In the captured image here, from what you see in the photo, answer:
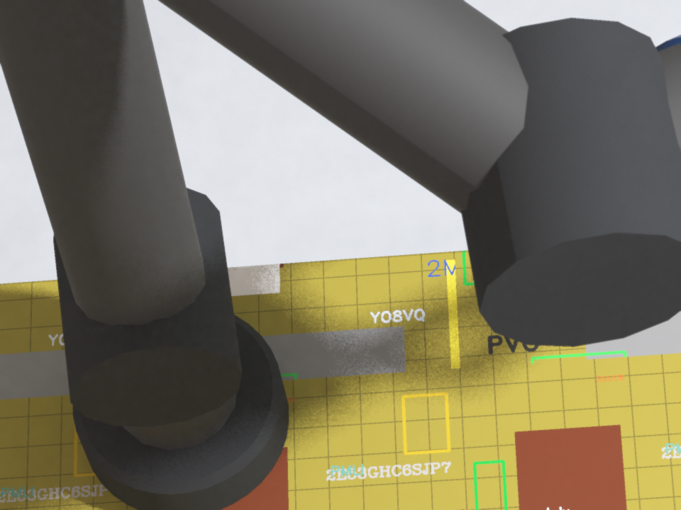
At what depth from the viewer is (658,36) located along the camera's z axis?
2588 mm

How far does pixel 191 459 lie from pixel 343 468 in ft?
0.25

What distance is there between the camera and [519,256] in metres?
0.97

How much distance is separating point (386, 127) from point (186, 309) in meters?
0.33

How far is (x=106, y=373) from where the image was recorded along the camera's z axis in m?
1.31

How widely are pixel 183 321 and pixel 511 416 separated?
205 mm

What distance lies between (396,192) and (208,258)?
47.63 inches

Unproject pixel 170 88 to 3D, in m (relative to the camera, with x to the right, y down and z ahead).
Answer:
(-0.144, -0.141, 2.612)

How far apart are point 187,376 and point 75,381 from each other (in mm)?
49

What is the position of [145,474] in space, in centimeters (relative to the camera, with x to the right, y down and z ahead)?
(-9.0, 10.1, 141.1)

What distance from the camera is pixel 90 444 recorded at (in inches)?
56.00

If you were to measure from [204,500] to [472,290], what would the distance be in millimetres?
169

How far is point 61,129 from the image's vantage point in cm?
116.7

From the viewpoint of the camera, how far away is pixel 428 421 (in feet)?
4.75

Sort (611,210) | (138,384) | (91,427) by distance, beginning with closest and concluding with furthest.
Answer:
(611,210)
(138,384)
(91,427)

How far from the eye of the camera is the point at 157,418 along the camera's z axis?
53.48 inches

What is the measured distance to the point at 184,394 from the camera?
4.402 ft

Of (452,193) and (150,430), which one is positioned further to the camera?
(150,430)

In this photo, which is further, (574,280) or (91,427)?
(91,427)

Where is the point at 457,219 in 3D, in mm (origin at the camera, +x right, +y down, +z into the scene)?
(96, -29, 2524)

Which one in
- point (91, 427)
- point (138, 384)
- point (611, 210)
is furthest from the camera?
point (91, 427)

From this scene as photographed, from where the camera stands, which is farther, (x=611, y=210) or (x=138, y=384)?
(x=138, y=384)

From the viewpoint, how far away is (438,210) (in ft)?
8.30
